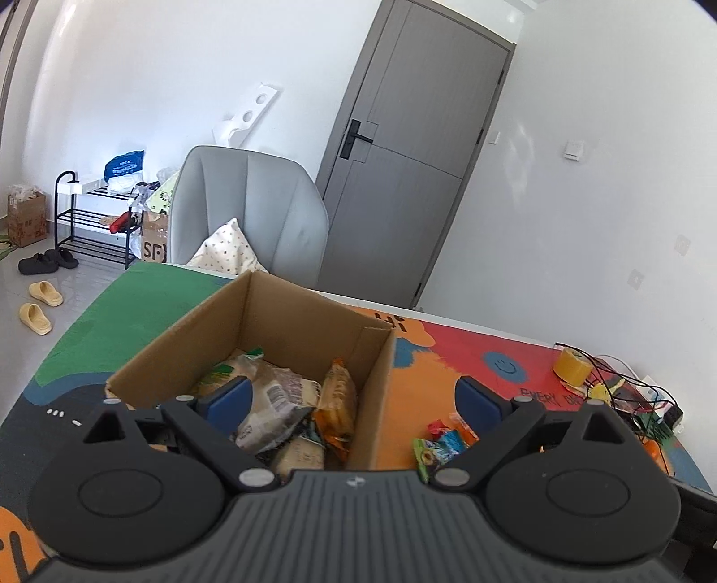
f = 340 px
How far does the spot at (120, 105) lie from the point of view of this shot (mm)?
Depth: 1312mm.

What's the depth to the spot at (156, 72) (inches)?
About 50.1in from the camera.

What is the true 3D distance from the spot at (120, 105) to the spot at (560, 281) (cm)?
It comes to 235.5cm.

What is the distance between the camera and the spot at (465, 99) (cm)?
It's 159.4cm away.

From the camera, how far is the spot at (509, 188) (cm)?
The camera is 143.0cm from the spot at (509, 188).

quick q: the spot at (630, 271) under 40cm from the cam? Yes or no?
no

